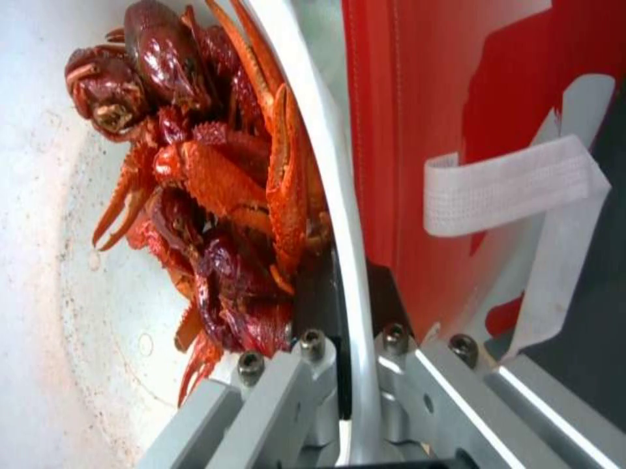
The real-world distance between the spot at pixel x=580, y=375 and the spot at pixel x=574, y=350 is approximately 2 cm.
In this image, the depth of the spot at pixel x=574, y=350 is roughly 34 cm.
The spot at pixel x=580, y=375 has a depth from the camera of 34 cm.
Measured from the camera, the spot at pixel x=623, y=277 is 30 cm away.
